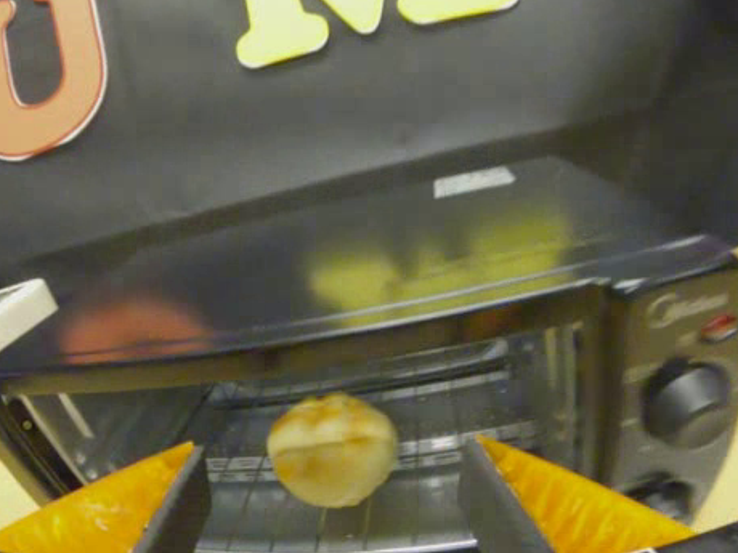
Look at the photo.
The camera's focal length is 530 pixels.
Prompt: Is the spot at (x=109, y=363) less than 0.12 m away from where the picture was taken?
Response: Nope

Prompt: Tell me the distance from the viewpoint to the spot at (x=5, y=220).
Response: 0.626 m

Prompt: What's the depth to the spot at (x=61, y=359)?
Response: 0.176 m

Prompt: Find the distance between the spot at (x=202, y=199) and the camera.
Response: 0.612 m

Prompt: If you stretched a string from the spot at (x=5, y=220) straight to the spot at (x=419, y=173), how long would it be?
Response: 0.603 m

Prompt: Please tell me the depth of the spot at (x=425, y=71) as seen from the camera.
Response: 0.556 m

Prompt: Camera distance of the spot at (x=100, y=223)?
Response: 0.628 m

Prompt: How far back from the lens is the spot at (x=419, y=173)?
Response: 0.589 m

